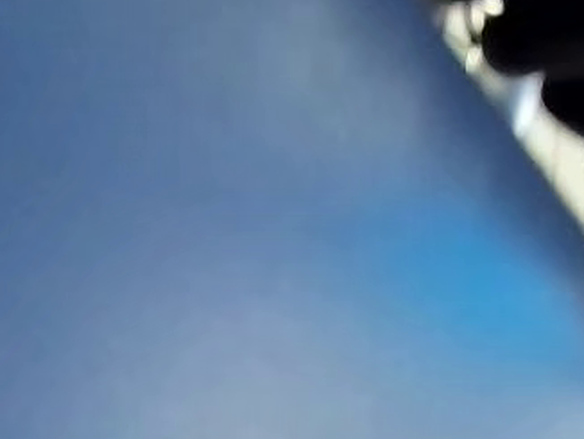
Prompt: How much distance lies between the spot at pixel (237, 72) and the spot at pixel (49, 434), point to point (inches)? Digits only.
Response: 4.2

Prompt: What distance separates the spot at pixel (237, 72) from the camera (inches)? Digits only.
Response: 3.3

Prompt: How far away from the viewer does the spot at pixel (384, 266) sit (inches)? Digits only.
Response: 3.7

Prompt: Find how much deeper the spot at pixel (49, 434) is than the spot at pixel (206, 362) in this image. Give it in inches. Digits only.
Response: 2.3

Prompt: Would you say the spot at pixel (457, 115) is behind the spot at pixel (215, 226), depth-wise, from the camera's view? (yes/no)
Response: Yes

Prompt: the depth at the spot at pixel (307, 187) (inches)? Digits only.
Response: 4.8

